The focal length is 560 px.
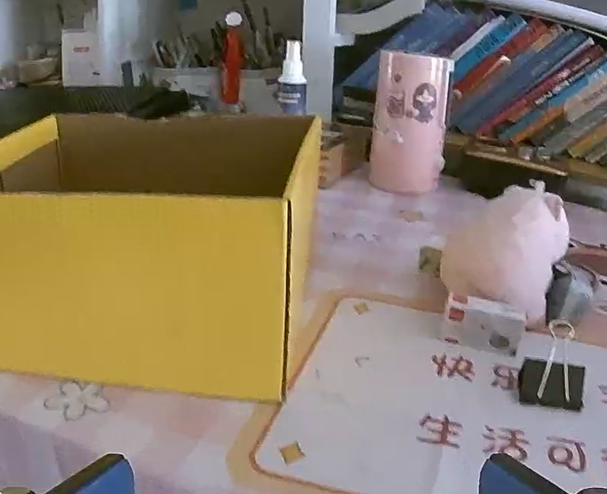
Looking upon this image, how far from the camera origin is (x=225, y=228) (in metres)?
0.266

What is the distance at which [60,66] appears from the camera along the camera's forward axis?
1.082 meters

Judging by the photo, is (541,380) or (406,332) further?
(406,332)

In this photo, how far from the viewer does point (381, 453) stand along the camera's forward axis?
276mm

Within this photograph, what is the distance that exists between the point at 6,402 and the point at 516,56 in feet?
2.438

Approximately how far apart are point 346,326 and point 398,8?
53.0 cm

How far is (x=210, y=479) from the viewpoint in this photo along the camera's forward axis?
0.833ft

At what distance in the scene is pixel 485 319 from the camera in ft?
1.175

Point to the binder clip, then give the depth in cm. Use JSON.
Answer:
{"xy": [551, 380], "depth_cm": 31.5}

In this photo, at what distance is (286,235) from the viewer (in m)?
0.266

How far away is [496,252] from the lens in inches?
14.53

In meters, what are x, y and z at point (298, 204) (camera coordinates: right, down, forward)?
(-0.003, -0.022, 0.298)

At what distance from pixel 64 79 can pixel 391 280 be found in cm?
86.7

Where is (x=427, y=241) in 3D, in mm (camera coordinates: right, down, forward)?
(117, -7, 529)

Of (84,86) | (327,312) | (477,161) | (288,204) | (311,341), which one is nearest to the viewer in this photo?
(288,204)

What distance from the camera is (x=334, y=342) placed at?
36.8 centimetres

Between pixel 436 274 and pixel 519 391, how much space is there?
0.486ft

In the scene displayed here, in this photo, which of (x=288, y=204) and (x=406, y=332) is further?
(x=406, y=332)
